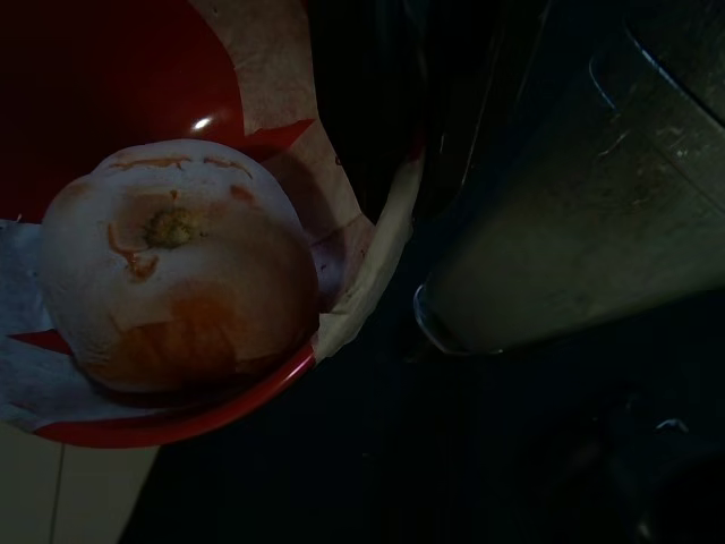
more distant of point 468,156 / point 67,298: point 67,298
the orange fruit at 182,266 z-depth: 0.115 metres
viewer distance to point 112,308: 0.113 metres
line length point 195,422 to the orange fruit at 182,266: 0.040 metres
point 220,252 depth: 0.119 metres
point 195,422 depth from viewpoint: 0.092 metres
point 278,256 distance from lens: 0.124 metres
